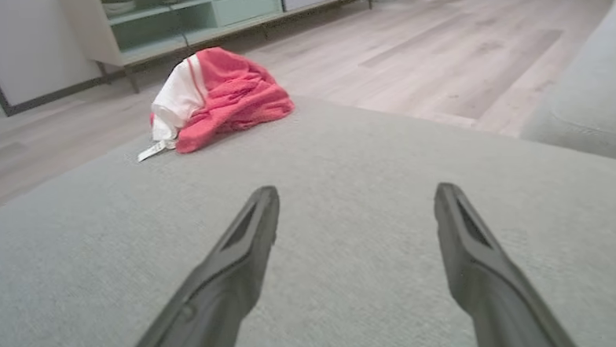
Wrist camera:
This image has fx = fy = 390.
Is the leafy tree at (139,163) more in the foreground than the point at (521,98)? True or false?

No leafy tree in view, so I can't say.

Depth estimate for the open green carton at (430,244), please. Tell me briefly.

No open green carton in view, so I can't say.

